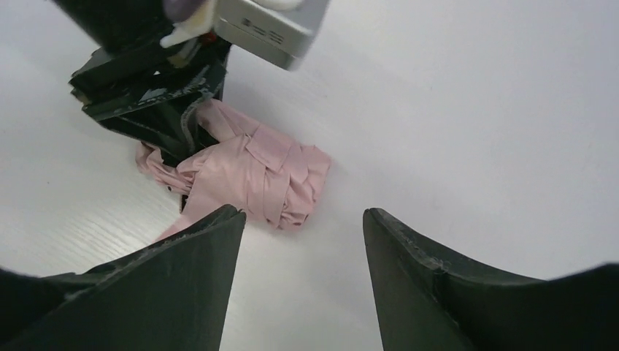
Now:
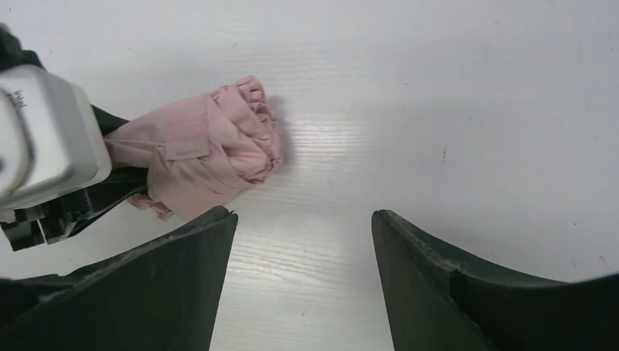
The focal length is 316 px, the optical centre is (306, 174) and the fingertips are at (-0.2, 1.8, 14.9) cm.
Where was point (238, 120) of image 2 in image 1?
[313, 171]
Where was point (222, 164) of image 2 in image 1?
[280, 187]
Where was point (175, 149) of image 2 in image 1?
[255, 147]
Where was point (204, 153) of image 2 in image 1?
[273, 168]
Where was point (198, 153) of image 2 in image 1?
[269, 165]
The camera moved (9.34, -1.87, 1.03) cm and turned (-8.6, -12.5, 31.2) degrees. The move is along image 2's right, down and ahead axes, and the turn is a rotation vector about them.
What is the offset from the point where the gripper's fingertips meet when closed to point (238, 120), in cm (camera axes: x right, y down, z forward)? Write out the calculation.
In image 1: (313, 171)
Lens distortion: small
Without the rotation = (313, 171) rotated by (8.6, 12.5, -31.2) degrees = (365, 102)
Shift in x = 365 - 238 = 127 px
Pixels from centre = 365 - 306 = 59 px
Depth = (focal length · move right - pixels from centre · move ahead) / shift = (316 · 9.34 - 59 · 1.03) / 127 = (2951.44 - 60.77) / 127 = 2890.67 / 127 = 22.8 cm
Right of the camera = (x - centre x) · depth / focal length = (238 - 306) · 22.8 / 316 = -4.9 cm
Down from the camera = (y - centre y) · depth / focal length = (120 - 174) · 22.8 / 316 = -3.9 cm
From the fingertips = (right, down, depth) - fingertips = (-4.9, -3.9, 22.8) - (-0.2, 1.8, 14.9) = (-4.7, -5.7, 7.9) cm
Between the fingers? no
